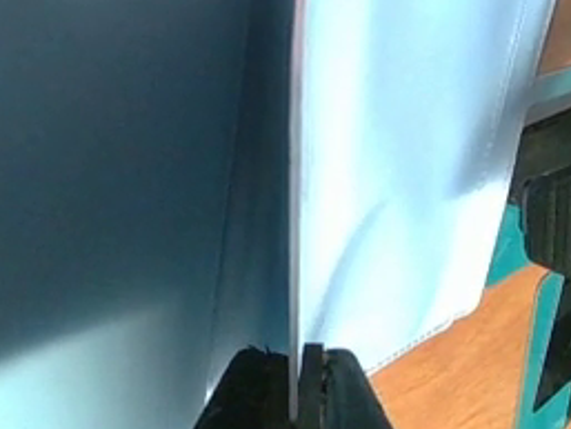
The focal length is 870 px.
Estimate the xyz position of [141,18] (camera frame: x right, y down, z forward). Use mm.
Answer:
(-16, -22, 96)

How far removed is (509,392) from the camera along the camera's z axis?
0.253 metres

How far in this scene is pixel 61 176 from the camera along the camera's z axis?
0.318 ft

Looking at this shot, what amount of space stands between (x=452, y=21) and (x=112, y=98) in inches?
2.50

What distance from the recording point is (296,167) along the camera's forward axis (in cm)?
11.6

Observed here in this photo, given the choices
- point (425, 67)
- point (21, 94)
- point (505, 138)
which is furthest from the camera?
point (505, 138)

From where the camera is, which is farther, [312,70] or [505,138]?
[505,138]

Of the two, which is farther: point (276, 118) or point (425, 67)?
point (425, 67)

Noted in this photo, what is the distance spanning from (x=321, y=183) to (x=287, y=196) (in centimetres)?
1.4

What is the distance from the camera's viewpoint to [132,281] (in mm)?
112

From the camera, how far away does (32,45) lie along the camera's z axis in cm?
8.8

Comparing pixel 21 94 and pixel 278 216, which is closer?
pixel 21 94

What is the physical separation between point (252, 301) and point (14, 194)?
0.137 feet

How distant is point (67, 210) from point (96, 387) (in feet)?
0.088

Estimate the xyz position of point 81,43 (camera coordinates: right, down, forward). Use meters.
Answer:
(-0.022, -0.018, 0.092)

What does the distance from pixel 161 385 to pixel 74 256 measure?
28 millimetres

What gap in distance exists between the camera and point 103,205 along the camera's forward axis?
103 millimetres

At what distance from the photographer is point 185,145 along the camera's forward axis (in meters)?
0.109

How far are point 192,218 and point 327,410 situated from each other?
42 millimetres

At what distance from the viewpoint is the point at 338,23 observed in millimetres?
117

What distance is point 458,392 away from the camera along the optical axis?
0.226m

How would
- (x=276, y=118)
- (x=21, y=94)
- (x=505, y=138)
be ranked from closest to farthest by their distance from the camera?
1. (x=21, y=94)
2. (x=276, y=118)
3. (x=505, y=138)

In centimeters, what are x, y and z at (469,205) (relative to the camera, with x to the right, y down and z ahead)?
(3.5, -0.2, 16.8)
